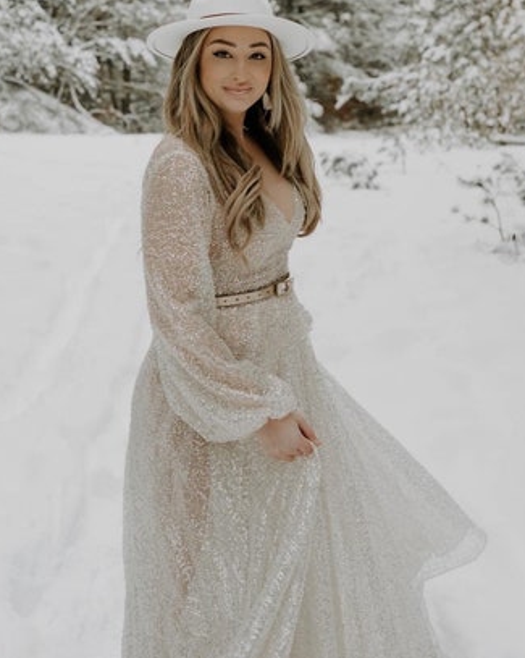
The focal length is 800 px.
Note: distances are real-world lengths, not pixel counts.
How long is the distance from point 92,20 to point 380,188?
1266 cm

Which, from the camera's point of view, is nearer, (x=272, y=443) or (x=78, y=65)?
(x=272, y=443)

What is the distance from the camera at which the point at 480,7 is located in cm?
704

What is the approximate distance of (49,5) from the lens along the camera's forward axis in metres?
18.6

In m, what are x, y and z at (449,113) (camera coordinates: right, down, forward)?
(1.79, -2.06, 7.66)

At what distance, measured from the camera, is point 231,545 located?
1807 mm

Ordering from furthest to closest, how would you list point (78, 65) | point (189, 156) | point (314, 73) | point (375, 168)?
1. point (314, 73)
2. point (78, 65)
3. point (375, 168)
4. point (189, 156)

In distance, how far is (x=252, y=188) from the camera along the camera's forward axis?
1.76 m

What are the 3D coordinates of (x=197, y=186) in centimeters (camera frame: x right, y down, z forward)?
(-13, -30, 165)

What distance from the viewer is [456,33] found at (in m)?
7.49

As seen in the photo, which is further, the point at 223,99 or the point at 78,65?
the point at 78,65

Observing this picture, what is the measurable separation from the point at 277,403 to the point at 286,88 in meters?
0.79

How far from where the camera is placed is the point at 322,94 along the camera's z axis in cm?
2130

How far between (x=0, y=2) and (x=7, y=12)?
204 mm

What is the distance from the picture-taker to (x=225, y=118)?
6.07 ft

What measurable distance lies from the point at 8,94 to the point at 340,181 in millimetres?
10101

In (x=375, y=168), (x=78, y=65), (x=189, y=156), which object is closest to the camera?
(x=189, y=156)

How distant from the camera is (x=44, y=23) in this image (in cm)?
1591

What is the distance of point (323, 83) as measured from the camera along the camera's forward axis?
21312 mm

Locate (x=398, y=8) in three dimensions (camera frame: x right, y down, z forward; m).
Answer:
(3.72, -8.79, 21.91)

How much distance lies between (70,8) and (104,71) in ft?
16.6

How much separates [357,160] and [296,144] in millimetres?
7622

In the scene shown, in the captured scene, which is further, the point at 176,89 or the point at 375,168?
the point at 375,168
